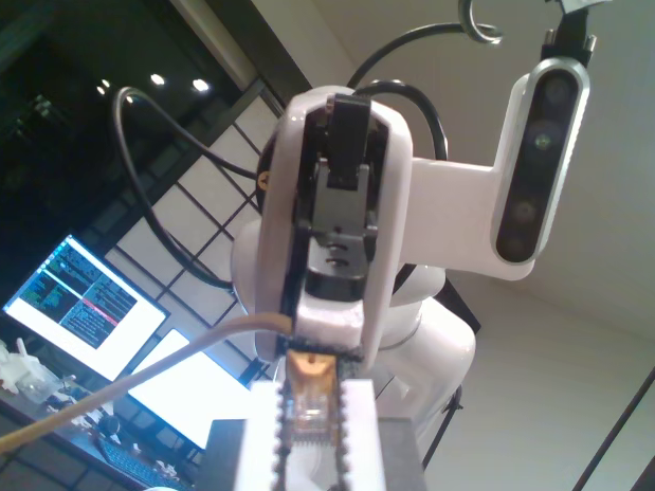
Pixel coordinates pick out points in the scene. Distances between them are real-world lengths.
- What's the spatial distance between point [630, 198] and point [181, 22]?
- Around 2.4 meters
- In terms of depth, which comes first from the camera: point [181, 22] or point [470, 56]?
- Point [470, 56]
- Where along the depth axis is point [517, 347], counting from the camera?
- Around 3.9 meters
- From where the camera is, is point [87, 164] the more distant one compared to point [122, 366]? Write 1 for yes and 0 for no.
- 1
